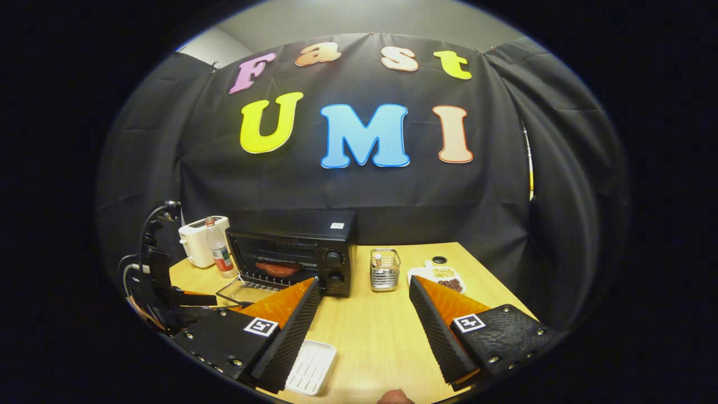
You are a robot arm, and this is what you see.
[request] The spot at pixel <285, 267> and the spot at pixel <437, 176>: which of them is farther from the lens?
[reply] The spot at pixel <437, 176>
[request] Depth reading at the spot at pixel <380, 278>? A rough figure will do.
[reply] 429 mm
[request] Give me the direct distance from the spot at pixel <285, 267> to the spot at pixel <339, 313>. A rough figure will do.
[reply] 192 mm
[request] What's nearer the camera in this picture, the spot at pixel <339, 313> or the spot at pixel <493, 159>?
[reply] The spot at pixel <339, 313>
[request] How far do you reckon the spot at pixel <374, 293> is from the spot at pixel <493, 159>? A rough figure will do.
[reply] 781 mm
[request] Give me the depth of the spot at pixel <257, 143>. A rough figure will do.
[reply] 649 mm
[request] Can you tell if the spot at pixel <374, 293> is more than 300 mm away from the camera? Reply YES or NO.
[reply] YES
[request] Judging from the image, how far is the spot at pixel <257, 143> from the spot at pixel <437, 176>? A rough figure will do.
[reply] 782 mm
